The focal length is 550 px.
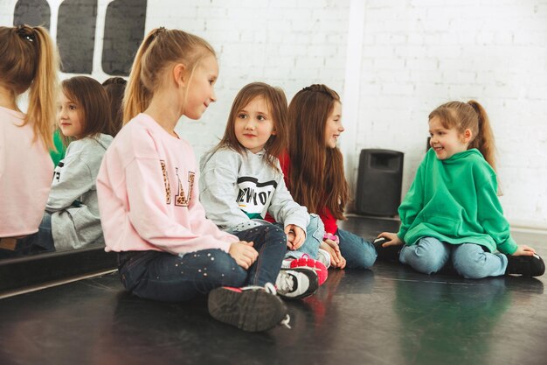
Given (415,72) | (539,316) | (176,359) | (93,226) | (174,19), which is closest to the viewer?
(176,359)

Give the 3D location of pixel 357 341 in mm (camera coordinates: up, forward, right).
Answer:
(-342, 1172, 181)

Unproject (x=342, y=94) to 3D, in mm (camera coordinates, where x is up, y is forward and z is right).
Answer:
(674, 4168, 524)

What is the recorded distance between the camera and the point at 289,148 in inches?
86.7

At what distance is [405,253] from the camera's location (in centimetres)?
226

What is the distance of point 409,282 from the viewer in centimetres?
195

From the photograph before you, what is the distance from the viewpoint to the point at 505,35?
4.69m

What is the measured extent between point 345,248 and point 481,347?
99 cm

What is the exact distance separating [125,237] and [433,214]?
4.77 feet

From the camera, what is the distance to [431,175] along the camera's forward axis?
2.40 meters

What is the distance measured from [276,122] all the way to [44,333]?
108 centimetres

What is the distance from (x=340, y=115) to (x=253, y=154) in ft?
1.73

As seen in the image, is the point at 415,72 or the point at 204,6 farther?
the point at 415,72

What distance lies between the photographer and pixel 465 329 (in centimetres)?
135

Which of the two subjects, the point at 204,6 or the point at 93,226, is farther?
the point at 204,6

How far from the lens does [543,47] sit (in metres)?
4.62

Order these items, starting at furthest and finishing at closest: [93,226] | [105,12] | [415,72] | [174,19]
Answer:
[415,72]
[174,19]
[105,12]
[93,226]

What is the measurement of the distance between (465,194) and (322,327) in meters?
1.25

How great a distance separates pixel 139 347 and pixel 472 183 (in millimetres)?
1664

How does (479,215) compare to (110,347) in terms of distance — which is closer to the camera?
(110,347)

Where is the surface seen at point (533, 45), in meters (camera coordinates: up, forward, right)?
(1.16, 4.64, 2.21)

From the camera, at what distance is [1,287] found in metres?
1.43

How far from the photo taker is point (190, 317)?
1.24m
